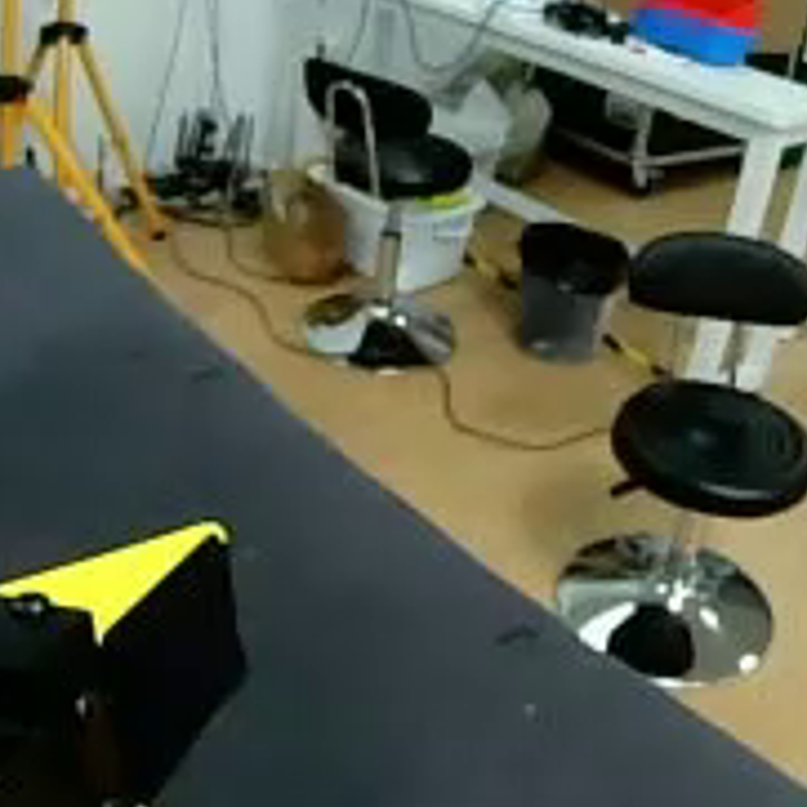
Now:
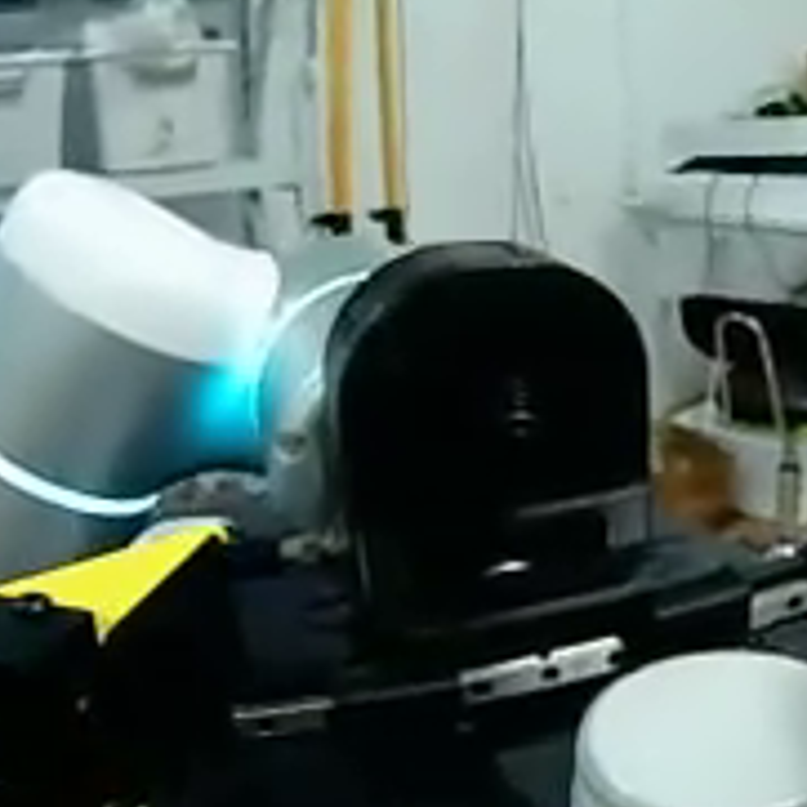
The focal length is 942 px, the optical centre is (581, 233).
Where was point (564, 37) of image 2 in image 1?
out of view
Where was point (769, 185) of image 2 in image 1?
out of view
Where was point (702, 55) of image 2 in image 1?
out of view
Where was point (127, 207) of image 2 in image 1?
out of view
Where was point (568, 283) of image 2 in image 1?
out of view
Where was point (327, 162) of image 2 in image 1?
out of view
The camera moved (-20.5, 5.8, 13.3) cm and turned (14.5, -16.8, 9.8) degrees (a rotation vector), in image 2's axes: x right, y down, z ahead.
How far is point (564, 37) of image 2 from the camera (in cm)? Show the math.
Same point in image 1: out of view, so can't triangulate
Estimated depth ≈ 259.4 cm
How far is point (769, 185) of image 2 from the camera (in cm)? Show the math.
Same point in image 1: out of view, so can't triangulate
Estimated depth ≈ 223.7 cm
